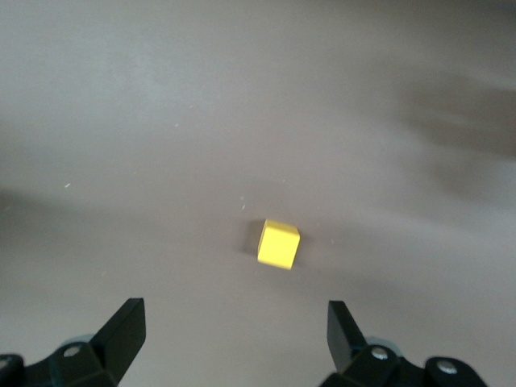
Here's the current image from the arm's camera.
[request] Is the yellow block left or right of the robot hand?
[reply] right
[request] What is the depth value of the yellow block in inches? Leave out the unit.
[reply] 17.0
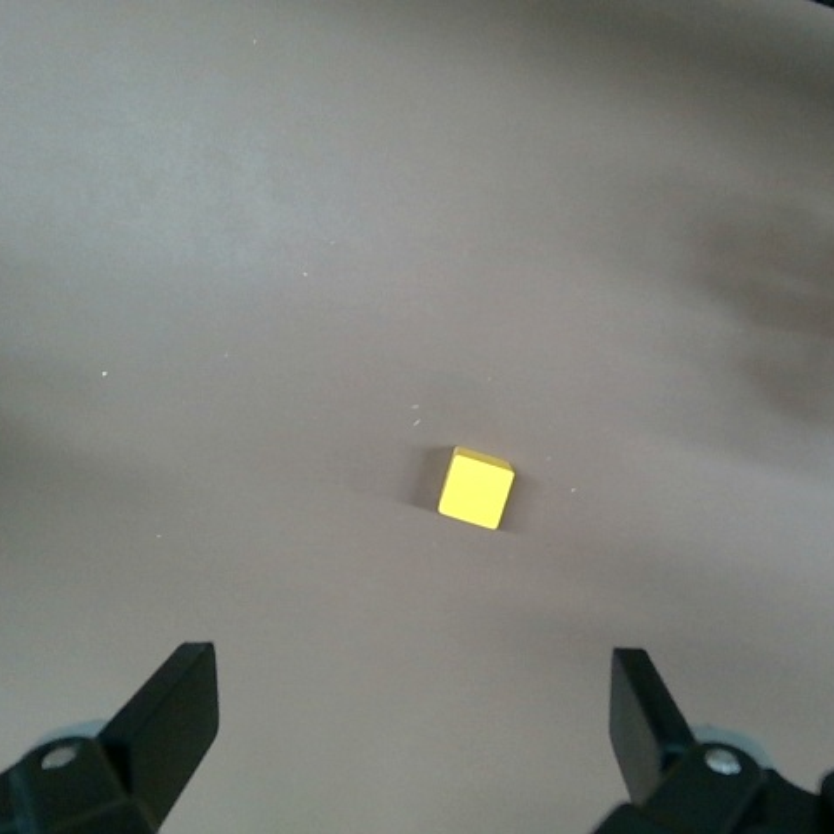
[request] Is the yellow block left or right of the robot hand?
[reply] right
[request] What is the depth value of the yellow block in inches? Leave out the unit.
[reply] 21.0
